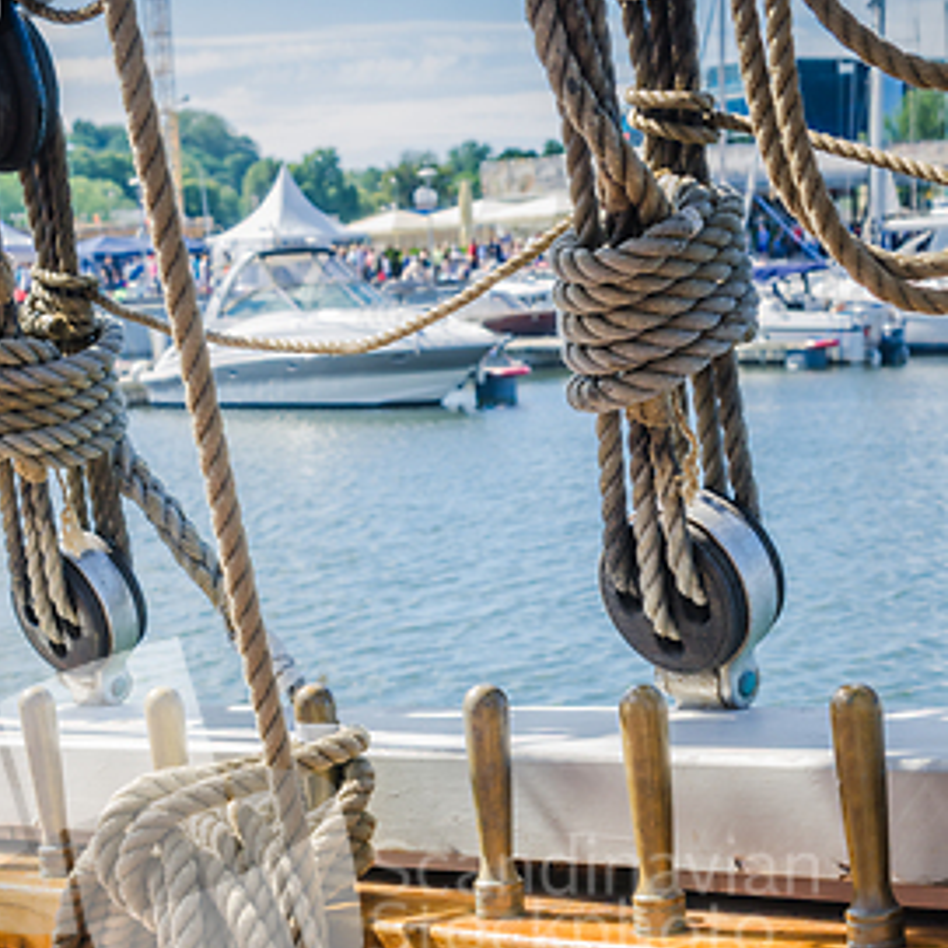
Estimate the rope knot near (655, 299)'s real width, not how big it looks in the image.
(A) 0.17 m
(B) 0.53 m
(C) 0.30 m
A
